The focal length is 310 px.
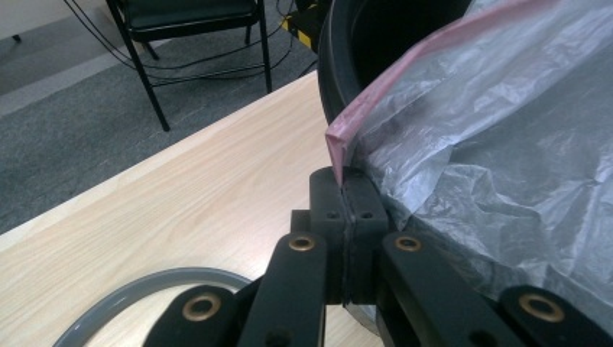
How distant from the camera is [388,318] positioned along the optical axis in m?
0.072

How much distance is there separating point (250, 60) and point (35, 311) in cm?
134.3

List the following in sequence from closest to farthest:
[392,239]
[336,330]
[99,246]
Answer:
[392,239], [336,330], [99,246]

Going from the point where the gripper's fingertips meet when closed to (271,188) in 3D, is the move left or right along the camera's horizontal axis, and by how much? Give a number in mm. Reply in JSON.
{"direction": "left", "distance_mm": 54}

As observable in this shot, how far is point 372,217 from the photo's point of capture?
3.14 inches

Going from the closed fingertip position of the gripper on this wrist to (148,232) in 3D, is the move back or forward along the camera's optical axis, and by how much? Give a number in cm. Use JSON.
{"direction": "forward", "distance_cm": 23.7}

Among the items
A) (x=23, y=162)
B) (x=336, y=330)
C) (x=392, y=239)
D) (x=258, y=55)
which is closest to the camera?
(x=392, y=239)

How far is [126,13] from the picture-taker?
0.943 metres

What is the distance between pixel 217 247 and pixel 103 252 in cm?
12.1

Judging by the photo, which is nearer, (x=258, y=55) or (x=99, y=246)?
(x=99, y=246)

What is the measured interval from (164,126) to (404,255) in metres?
1.294

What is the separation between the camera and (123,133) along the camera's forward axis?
1210 millimetres

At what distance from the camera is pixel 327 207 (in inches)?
3.43

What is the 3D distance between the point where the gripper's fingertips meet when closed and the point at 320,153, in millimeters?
308

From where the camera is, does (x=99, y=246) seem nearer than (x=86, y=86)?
Yes

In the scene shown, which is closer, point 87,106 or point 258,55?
point 87,106

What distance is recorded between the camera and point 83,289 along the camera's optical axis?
316 mm

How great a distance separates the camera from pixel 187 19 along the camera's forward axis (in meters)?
0.949

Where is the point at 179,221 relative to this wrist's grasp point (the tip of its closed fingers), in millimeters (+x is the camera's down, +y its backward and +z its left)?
(48, -245, 155)

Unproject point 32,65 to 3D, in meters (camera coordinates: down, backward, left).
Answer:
(-0.471, -1.360, 1.198)

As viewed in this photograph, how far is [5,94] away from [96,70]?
345 mm

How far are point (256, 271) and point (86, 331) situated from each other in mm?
167

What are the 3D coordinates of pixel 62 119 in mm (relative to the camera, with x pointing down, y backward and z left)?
(-214, -1228, 963)

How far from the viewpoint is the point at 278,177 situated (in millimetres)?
397

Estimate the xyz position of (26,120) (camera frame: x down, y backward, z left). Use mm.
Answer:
(-206, -1215, 1093)

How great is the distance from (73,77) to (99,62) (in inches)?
4.85

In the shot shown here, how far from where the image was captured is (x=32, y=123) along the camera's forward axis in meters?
1.208
